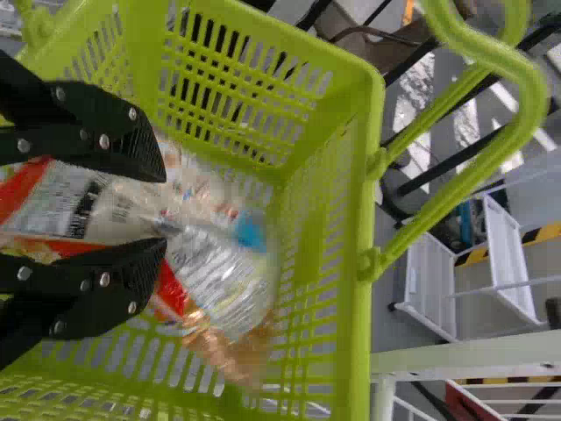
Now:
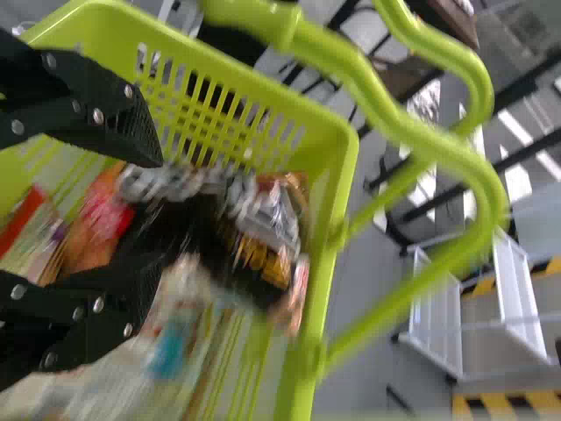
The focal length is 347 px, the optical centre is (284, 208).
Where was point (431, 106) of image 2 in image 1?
[425, 79]
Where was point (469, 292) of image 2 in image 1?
[462, 262]
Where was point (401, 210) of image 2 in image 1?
[395, 185]
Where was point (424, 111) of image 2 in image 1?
[418, 85]
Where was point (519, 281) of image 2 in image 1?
[510, 248]
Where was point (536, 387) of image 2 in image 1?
hidden
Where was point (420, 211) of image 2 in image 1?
[414, 186]
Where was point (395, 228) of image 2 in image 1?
[391, 201]
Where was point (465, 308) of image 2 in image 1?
[458, 278]
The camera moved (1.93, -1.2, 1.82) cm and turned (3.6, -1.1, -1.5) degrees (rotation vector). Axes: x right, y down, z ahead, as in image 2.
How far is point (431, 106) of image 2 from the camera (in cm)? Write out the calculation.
Same point in image 1: (425, 79)
Lens distortion: small
With the camera's turn undone = (425, 79) rotated by (-3.6, 1.1, 1.5) degrees = (433, 106)
Parallax in x = 433 - 431 = 2 px, too small to triangulate
Depth by eye ≈ 308.3 cm
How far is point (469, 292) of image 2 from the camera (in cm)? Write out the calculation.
Same point in image 1: (462, 262)
Lens distortion: small
With the camera's turn undone = (462, 262) rotated by (-3.6, 1.1, 1.5) degrees = (471, 290)
Parallax in x = 471 - 469 = 2 px, too small to triangulate
Depth by eye ≈ 186.9 cm
